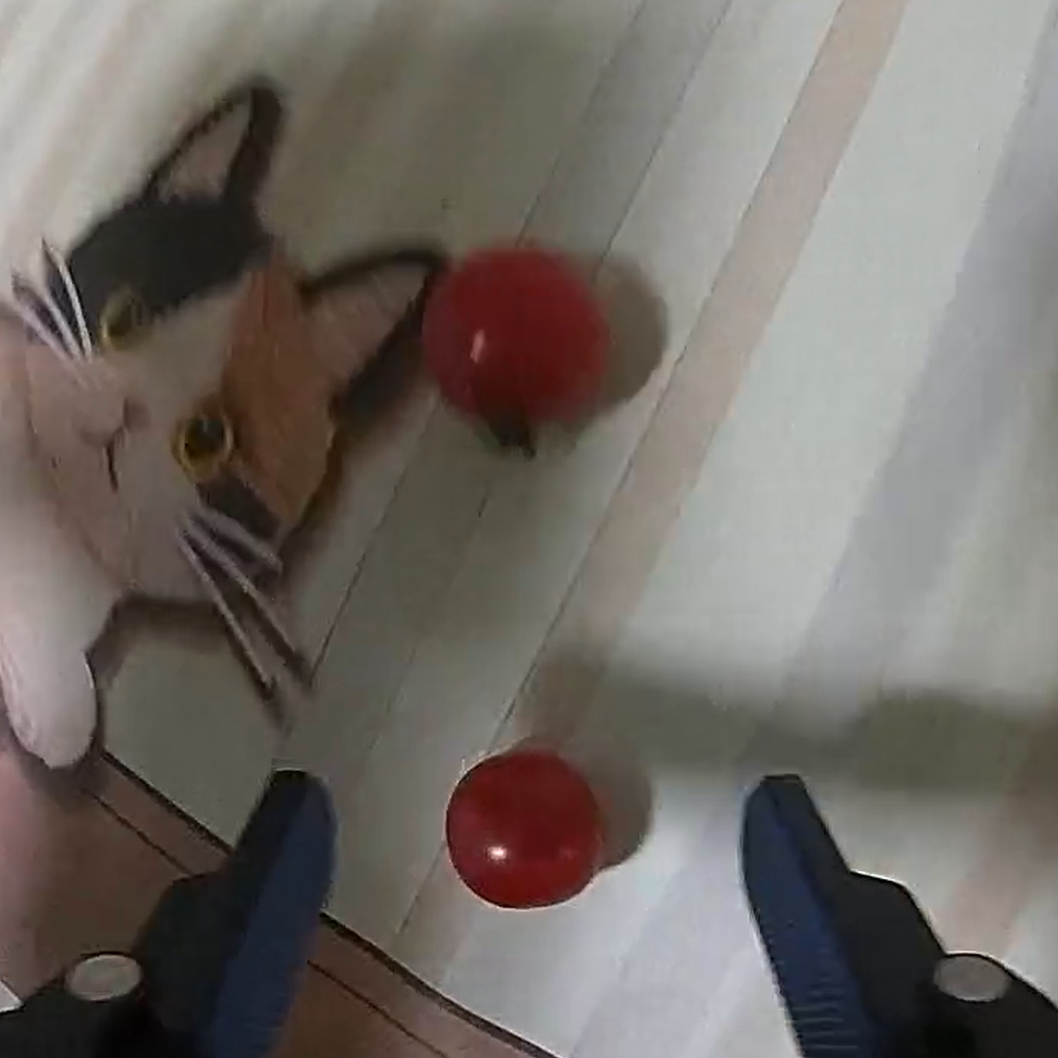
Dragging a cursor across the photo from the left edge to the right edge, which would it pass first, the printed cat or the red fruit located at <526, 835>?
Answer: the printed cat
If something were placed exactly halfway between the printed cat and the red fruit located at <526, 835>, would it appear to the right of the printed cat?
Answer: yes
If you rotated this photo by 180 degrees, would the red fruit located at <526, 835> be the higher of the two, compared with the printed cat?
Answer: yes
